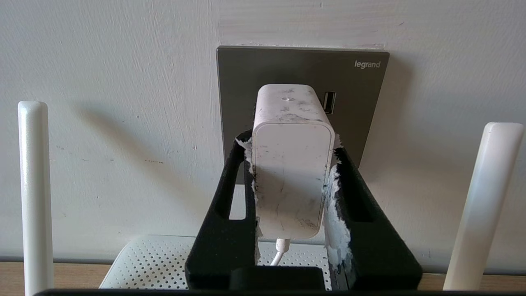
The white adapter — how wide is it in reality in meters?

0.029 m

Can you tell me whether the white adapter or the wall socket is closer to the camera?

the white adapter

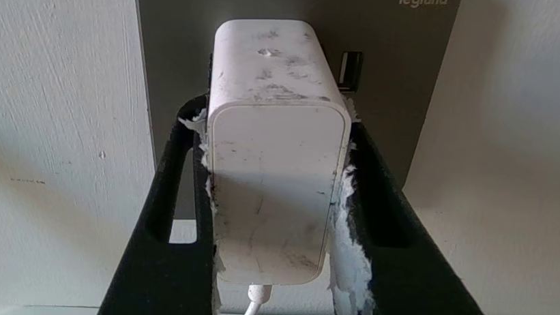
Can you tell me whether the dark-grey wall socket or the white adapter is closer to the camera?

the white adapter

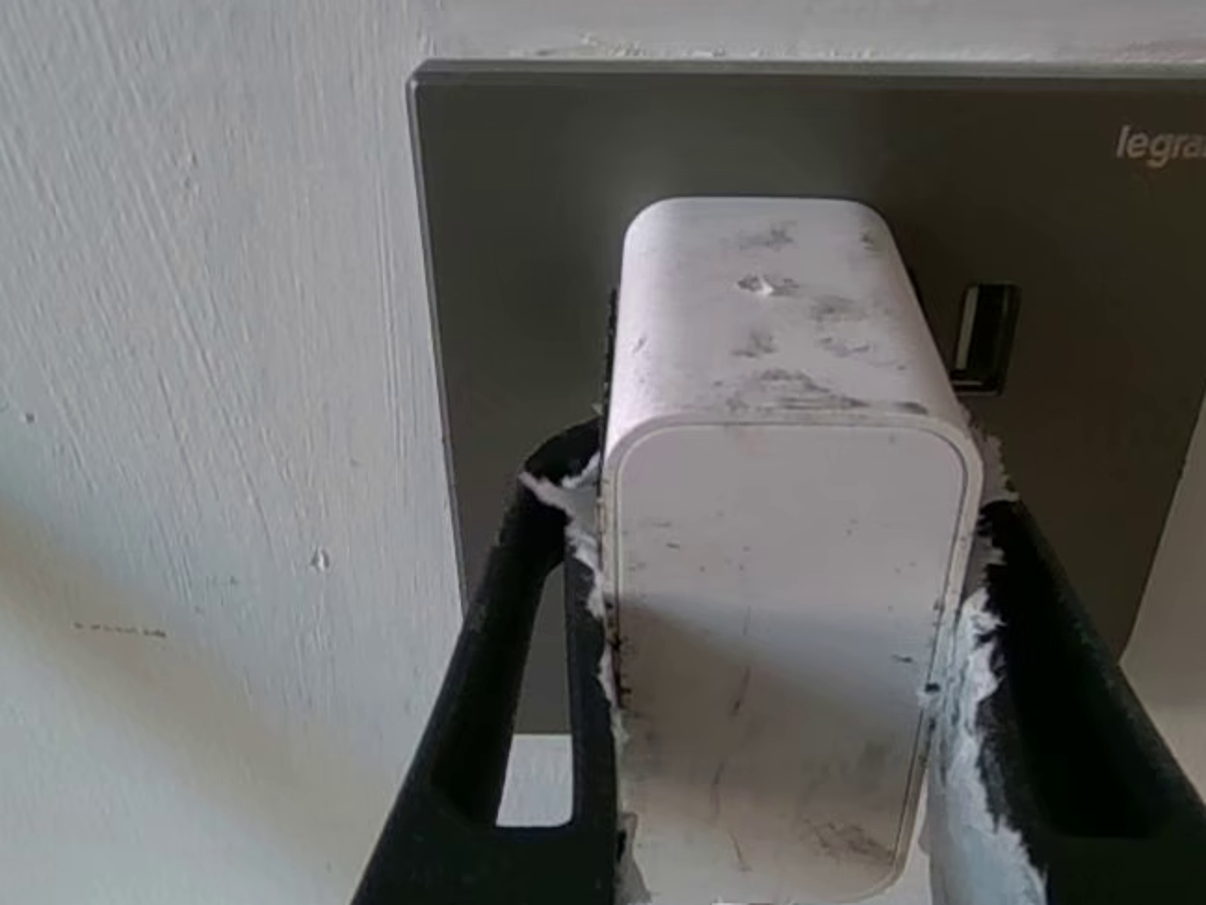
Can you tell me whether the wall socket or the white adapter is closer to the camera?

the white adapter

